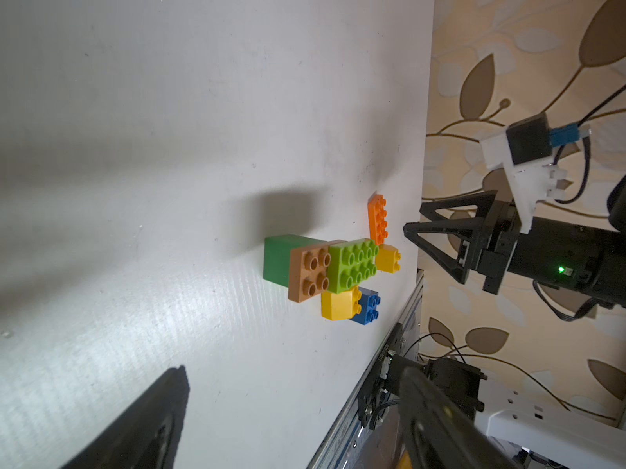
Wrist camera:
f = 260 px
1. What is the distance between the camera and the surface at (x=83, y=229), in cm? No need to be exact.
Looks like 10cm.
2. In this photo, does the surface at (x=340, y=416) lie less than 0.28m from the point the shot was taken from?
No.
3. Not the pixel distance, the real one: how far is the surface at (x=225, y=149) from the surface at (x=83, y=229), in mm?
About 85mm, straight-line.
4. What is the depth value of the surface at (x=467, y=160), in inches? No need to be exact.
Close to 24in.
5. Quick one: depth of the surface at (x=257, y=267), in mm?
Around 197mm.
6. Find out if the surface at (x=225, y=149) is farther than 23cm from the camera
No.
